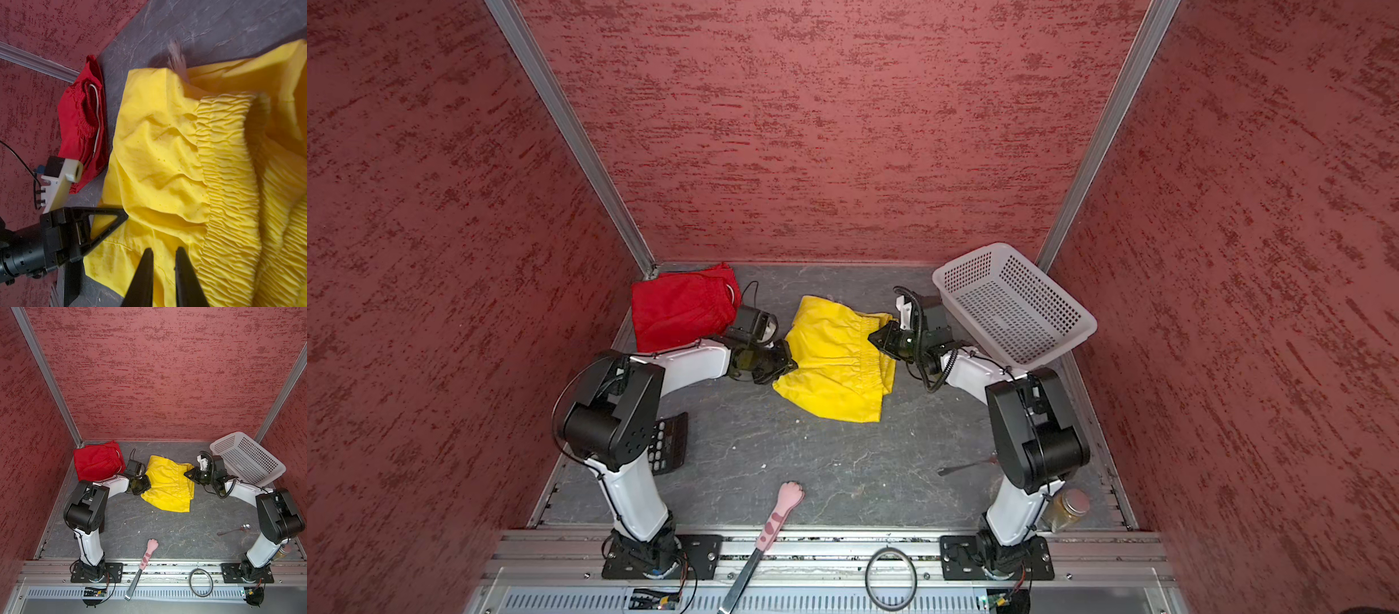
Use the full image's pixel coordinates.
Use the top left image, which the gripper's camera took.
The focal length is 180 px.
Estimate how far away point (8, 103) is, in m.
0.586
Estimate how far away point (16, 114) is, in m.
0.600
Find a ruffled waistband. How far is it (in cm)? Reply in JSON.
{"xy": [227, 166], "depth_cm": 11.9}
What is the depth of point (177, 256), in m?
0.085
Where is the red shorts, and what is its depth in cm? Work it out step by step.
Location: (81, 124)
Edges: (79, 74), (84, 185)
Size in the image = sqrt((84 - 79)**2 + (185 - 74)**2) = 111 px
Real size ~ 28.8 cm
Depth = focal length * real size / size in the image = 180 * 28.8 / 111 = 46.7 cm
